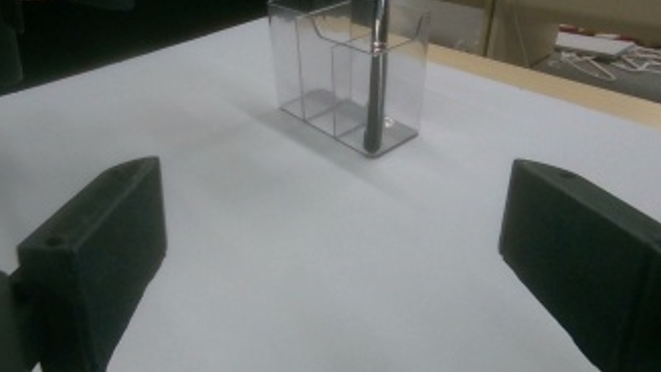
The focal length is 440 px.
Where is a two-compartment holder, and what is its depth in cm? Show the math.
Pixel: (306, 55)
Edges: (276, 63), (423, 82)
Apparent size = sqrt((423 - 276)**2 + (82 - 63)**2) = 148 px
Physical size ~ 12.8 cm
Distance = focal length * physical size / apparent size = 440 * 12.8 / 148 = 38.1 cm
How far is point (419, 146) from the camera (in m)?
0.355
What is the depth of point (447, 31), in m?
1.885
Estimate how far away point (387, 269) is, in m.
0.252
